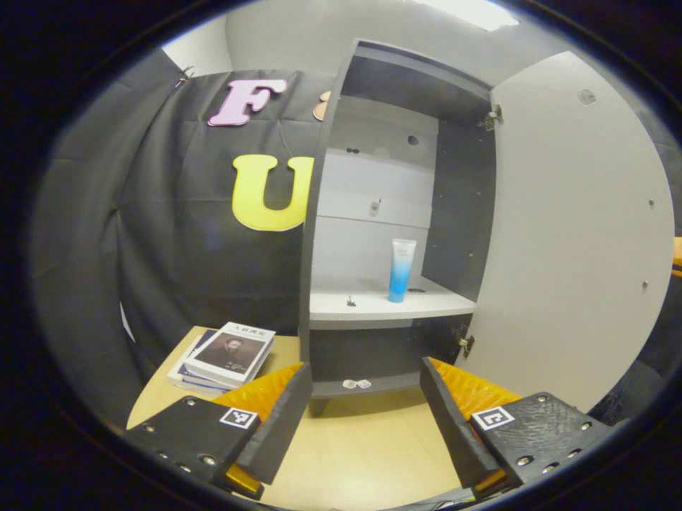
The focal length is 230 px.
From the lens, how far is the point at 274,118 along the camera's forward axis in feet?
2.594

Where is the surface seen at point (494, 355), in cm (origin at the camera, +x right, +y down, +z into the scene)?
(29.6, 22.6, 33.2)

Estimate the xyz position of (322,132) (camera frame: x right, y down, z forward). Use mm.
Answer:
(-32, -207, 291)

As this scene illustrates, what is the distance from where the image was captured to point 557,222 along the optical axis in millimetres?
225

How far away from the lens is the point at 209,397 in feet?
1.367

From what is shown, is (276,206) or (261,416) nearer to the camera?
(261,416)

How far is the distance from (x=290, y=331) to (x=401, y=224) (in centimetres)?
66.2

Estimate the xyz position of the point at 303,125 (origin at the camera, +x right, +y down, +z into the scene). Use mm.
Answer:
(-181, -647, 839)

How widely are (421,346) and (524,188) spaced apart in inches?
22.64

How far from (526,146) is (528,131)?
3.8cm

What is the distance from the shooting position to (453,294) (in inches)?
19.26

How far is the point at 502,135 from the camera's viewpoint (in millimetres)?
318

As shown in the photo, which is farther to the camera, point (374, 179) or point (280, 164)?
point (280, 164)

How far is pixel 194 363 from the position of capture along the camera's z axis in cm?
42.1

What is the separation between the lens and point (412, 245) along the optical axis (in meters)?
0.408

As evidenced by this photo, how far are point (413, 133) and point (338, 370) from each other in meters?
0.820

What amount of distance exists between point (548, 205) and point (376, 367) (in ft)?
1.860

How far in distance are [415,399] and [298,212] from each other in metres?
0.853

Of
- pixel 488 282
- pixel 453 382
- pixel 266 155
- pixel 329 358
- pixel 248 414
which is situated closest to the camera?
pixel 248 414

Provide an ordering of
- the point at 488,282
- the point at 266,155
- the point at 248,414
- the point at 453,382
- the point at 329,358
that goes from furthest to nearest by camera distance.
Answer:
the point at 266,155, the point at 329,358, the point at 488,282, the point at 453,382, the point at 248,414

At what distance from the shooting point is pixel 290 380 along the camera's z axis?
11.6cm

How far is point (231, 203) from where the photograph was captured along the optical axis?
0.784 meters

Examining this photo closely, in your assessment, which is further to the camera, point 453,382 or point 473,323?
point 473,323
